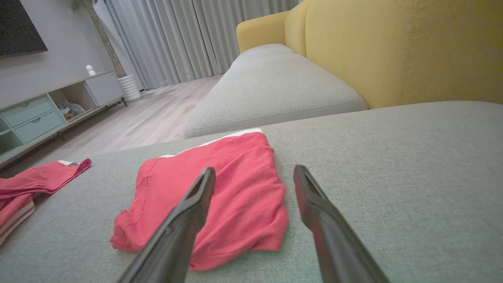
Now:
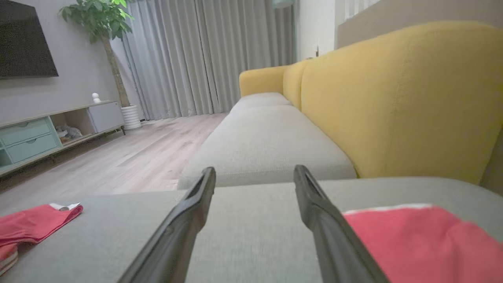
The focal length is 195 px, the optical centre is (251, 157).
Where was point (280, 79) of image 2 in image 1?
[282, 28]
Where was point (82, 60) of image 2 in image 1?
[69, 31]
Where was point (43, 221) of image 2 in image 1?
[54, 175]
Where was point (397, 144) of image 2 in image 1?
[415, 68]
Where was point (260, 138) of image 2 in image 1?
[263, 85]
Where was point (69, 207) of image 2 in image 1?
[77, 163]
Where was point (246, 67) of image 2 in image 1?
[242, 19]
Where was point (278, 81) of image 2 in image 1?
[279, 31]
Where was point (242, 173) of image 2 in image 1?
[247, 120]
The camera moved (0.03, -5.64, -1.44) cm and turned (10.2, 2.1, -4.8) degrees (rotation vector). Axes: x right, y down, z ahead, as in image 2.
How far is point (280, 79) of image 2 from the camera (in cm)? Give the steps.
In image 1: (282, 28)
Lens distortion: small
Corrected for the turn = (282, 28) rotated by (-10.2, -2.1, 4.8) degrees = (281, 76)
Shift in y = 76 - 79 = -3 px, too small to triangulate
Estimated depth ≈ 257.3 cm
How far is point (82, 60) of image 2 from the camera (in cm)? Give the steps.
In image 1: (69, 31)
Lens distortion: too large to triangulate
Estimated depth ≈ 252.0 cm
